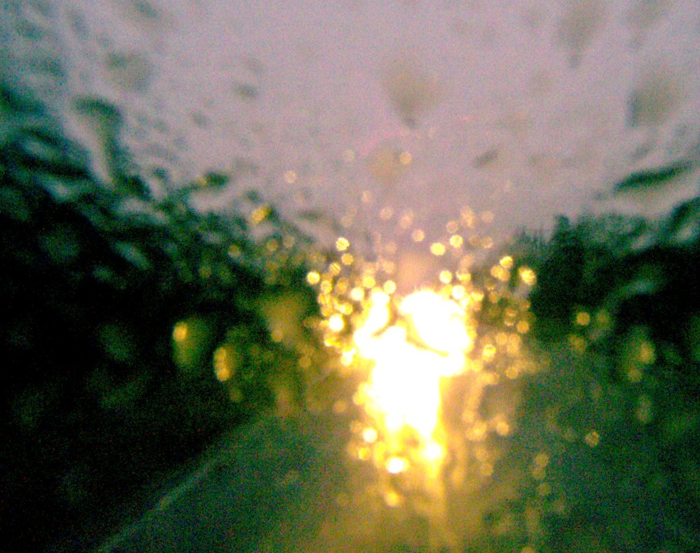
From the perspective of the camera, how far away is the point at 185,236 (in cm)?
3497

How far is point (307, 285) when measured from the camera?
176 ft

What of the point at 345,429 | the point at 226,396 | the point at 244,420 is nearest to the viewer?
the point at 345,429

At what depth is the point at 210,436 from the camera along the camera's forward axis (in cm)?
771

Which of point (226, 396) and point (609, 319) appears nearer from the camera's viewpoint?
point (226, 396)

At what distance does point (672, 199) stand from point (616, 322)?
7.36 m

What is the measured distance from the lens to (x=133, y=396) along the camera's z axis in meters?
13.9

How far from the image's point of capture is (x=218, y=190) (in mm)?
68254

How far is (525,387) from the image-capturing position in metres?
11.1

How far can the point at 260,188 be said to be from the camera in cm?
4505

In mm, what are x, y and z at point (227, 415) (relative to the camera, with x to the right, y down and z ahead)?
(-2008, 2303, 9333)

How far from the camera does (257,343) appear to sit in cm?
2583

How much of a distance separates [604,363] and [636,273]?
1387 cm

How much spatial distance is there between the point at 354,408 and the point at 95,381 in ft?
21.9

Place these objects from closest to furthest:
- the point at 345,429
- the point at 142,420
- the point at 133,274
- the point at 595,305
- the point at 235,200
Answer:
1. the point at 345,429
2. the point at 142,420
3. the point at 133,274
4. the point at 595,305
5. the point at 235,200

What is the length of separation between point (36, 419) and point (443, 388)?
768 cm

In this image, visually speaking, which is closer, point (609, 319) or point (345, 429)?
point (345, 429)

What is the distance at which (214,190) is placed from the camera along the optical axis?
68.0m

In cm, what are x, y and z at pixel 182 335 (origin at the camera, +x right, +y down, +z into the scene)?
(-595, 216, 2067)

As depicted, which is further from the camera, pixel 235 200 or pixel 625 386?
pixel 235 200

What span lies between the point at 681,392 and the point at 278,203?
130 ft

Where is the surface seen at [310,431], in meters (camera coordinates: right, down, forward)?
(-0.55, 2.19, 7.84)

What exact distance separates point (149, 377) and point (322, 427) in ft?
29.2
